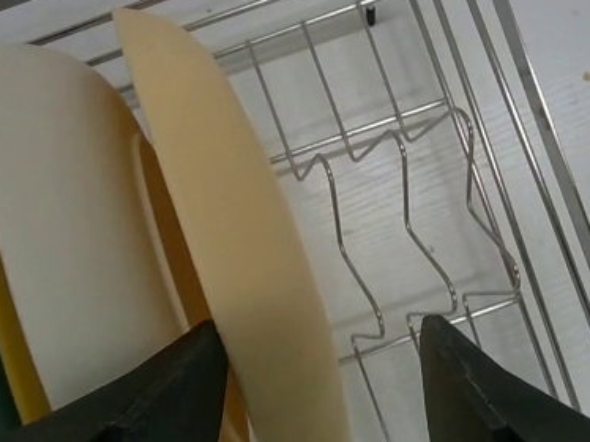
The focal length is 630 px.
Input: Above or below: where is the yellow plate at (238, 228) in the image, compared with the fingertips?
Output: The yellow plate at (238, 228) appears above the fingertips in the image.
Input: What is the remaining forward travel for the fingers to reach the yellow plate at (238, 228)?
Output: 1.9 centimeters along the approach axis.
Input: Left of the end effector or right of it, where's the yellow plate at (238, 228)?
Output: Left, no doubt.
